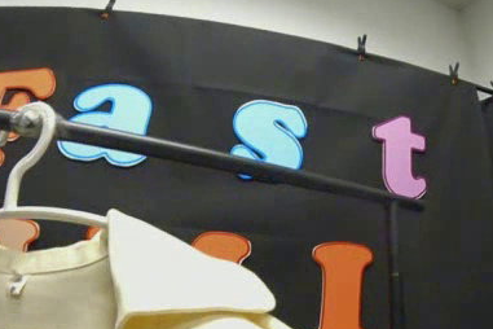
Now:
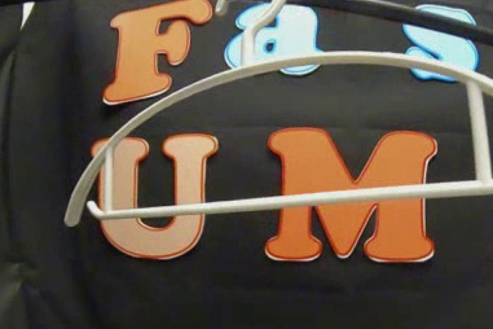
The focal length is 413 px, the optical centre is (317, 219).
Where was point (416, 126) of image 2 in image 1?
[231, 226]
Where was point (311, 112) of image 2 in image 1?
[131, 205]
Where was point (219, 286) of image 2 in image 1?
out of view
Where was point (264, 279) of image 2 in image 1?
out of view
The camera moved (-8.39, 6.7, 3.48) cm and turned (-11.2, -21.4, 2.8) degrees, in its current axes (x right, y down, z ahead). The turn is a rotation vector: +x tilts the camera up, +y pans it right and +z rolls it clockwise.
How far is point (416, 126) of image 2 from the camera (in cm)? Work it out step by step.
Same point in image 1: (231, 226)
Lens distortion: too large to triangulate
Depth by eye: about 91.8 cm
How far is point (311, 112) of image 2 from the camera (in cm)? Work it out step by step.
Same point in image 1: (131, 205)
Lens distortion: too large to triangulate
Depth by eye: about 91.4 cm
